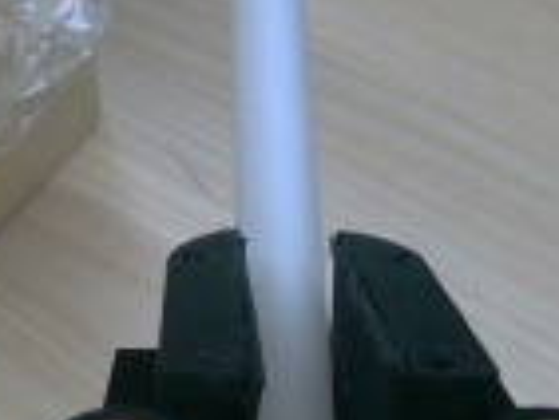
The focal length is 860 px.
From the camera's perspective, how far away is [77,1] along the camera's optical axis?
206 millimetres

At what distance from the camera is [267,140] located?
0.417 ft

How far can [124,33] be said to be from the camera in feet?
1.045

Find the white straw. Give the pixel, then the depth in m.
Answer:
[275, 168], 0.123 m

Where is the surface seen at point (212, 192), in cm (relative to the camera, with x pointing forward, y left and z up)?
(27.5, 2.2, 0.6)

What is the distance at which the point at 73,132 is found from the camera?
0.273 meters

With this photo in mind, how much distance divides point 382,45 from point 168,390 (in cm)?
26.1

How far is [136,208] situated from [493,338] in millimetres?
114

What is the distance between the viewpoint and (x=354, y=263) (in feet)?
0.317

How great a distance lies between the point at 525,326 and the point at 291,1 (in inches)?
5.55

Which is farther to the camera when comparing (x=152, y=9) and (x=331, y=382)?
(x=152, y=9)

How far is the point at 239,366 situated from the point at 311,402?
23 millimetres

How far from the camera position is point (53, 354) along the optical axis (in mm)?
236

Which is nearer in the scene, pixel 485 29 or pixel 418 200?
pixel 418 200

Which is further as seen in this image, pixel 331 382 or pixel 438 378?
pixel 331 382

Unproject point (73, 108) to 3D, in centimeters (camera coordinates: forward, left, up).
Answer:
(26.5, 6.5, 3.1)

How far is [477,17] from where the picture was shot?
0.334m

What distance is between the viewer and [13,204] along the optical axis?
259 millimetres
